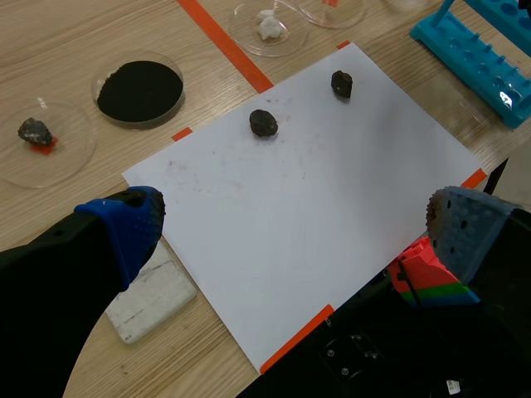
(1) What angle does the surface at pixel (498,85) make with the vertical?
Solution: Around 86 degrees.
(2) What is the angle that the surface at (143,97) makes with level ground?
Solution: Around 1 degree.
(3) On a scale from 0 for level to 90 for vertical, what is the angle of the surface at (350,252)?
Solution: Around 0 degrees.
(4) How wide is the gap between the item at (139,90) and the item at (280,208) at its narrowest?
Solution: Around 0.028m.
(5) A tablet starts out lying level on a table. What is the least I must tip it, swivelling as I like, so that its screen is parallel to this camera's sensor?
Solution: Around 23 degrees.
